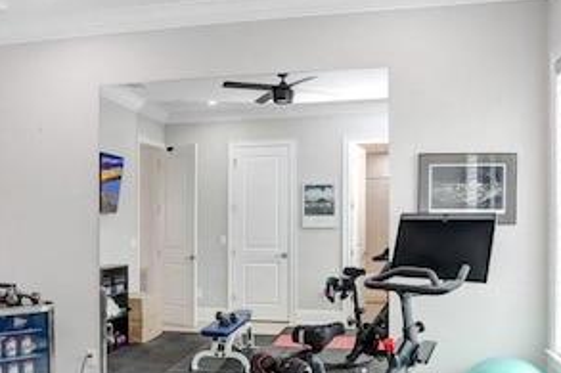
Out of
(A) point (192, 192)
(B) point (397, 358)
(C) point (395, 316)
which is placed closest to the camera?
(B) point (397, 358)

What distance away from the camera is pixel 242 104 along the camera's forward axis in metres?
5.08

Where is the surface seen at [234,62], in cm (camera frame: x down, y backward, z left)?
(-94, -467, 36)

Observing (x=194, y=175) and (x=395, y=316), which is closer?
(x=395, y=316)

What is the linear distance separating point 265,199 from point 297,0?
5.29 ft

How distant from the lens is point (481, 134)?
4.30m

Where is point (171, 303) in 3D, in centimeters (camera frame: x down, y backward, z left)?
(100, -507, 94)

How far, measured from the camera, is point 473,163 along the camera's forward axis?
427 cm

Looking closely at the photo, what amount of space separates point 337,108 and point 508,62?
130 cm

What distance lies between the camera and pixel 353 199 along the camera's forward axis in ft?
16.3

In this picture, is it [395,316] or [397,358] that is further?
[395,316]

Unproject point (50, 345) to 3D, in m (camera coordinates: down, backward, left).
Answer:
(1.21, -4.46, 1.76)

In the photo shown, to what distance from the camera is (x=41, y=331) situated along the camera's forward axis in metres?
4.52

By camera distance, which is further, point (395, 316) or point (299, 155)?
point (299, 155)

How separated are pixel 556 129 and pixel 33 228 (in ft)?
13.0

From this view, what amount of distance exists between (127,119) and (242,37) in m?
1.18

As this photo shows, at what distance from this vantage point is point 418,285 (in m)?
3.39

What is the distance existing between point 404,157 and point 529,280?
3.83ft

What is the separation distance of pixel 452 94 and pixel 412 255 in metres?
1.24

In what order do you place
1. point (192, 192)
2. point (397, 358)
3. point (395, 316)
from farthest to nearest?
point (192, 192), point (395, 316), point (397, 358)

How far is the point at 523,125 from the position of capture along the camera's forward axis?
14.0ft

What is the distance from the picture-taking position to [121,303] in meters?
4.90

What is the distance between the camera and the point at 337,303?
4.92 m
